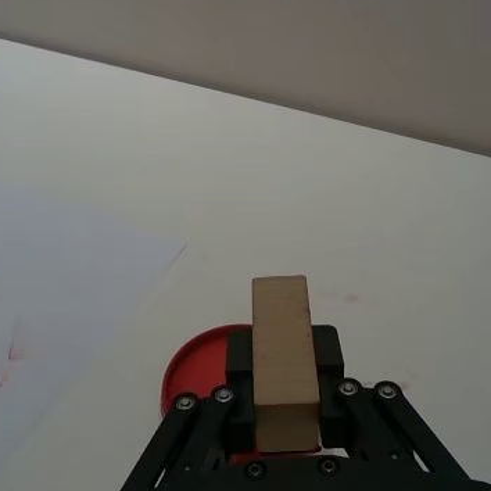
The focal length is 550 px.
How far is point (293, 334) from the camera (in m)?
0.156
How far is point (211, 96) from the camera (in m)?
0.429
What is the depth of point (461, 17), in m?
0.383
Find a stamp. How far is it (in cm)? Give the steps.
Location: (283, 351)
Endpoints: (252, 365), (314, 362)
Apparent size = sqrt((314 - 252)^2 + (365 - 362)^2) = 62 px
Physical size: about 1.7 cm
Distance = focal length * physical size / apparent size = 550 * 1.7 / 62 = 15.1 cm
